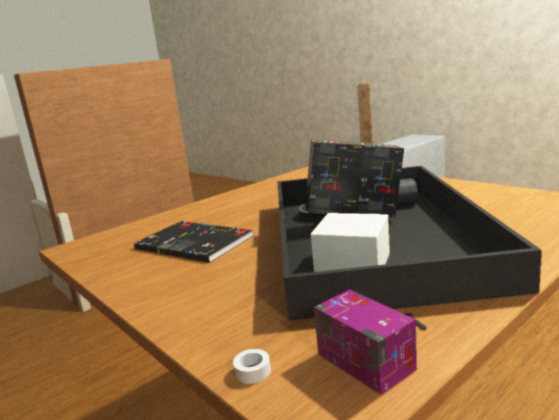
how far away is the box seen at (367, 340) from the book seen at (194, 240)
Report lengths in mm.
About 620 mm
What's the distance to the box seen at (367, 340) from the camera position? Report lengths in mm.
About 566 mm
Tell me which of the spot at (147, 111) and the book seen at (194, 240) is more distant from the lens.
The spot at (147, 111)
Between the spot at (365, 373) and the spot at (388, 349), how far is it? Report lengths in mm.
About 48 mm
